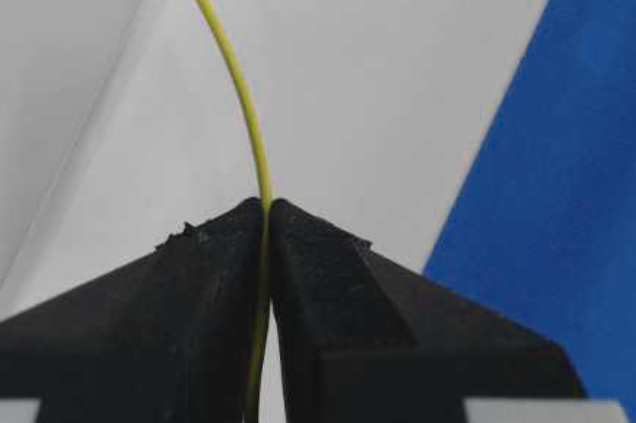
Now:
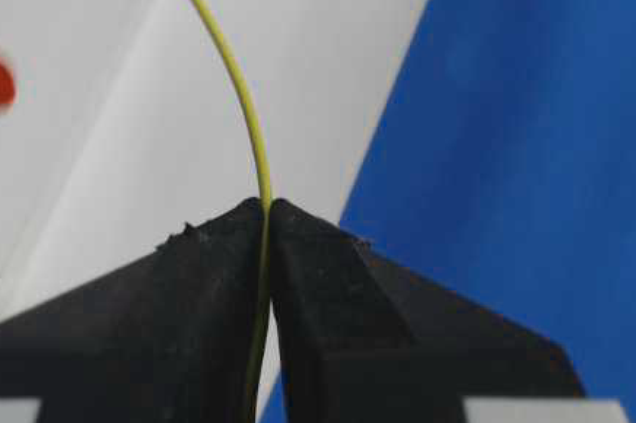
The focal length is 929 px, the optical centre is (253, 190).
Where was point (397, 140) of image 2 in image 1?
[507, 150]
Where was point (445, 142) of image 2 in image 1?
[570, 152]
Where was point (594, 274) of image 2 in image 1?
out of view
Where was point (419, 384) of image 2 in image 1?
on the gripper
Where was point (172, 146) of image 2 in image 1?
[206, 166]
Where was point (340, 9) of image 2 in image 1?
out of view
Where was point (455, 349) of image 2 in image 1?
on the gripper
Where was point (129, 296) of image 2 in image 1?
on the gripper
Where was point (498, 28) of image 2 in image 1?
out of view
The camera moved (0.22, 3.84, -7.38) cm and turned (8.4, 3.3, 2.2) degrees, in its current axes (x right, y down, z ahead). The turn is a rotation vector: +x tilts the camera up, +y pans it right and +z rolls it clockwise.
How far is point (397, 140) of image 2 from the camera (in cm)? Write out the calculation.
In image 1: (507, 150)
Lens distortion: small
Without the rotation = (507, 150) rotated by (-8.4, -3.3, -2.2) degrees = (452, 278)
Parallax in y = 278 - 140 = 138 px
Pixels from centre = 278 - 190 = 88 px
Depth = (focal length · move down - pixels from centre · move ahead) / parallax = (929 · 3.84 - 88 · (-7.38)) / 138 = (3567.36 - (-649.44)) / 138 = 4216.8 / 138 = 30.6 cm
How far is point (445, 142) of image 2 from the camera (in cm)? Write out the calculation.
In image 1: (570, 152)
Lens distortion: small
Without the rotation = (570, 152) rotated by (-8.4, -3.3, -2.2) degrees = (513, 277)
Parallax in y = 277 - 142 = 135 px
Pixels from centre = 277 - 190 = 87 px
Depth = (focal length · move down - pixels from centre · move ahead) / parallax = (929 · 3.84 - 87 · (-7.38)) / 135 = (3567.36 - (-642.06)) / 135 = 4209.42 / 135 = 31.2 cm
